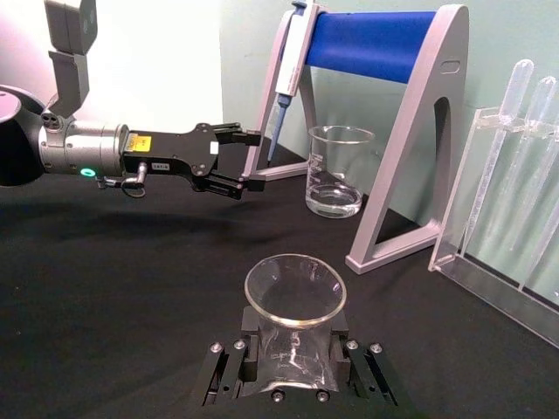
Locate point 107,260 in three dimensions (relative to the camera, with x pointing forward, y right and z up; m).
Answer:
(0.396, -0.196, -0.059)

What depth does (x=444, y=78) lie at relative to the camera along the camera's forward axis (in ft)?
1.071

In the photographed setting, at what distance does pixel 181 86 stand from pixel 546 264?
0.958 m

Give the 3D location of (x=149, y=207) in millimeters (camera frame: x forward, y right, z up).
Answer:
(512, -190, 4)

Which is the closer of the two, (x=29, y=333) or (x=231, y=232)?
(x=29, y=333)

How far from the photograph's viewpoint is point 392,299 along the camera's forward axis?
0.356m

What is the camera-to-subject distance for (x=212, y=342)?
300 mm

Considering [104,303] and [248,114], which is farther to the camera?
[248,114]

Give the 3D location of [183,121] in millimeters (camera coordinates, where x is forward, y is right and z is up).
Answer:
(1059, -289, 272)

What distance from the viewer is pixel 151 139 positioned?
363 mm

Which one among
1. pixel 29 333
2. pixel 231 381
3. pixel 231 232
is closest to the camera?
pixel 231 381

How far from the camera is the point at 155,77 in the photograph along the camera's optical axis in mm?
965

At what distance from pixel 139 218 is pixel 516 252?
1.561ft

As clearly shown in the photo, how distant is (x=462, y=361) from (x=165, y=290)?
286 millimetres

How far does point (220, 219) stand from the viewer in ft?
1.601

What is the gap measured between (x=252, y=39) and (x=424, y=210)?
594mm

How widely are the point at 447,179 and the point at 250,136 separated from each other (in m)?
0.242

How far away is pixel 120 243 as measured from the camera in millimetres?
425

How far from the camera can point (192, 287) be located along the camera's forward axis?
0.361 m

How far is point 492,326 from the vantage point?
32.7cm

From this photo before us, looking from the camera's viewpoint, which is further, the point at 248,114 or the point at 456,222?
the point at 248,114

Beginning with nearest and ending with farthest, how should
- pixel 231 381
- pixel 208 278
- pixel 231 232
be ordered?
pixel 231 381
pixel 208 278
pixel 231 232

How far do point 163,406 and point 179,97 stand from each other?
36.63 inches
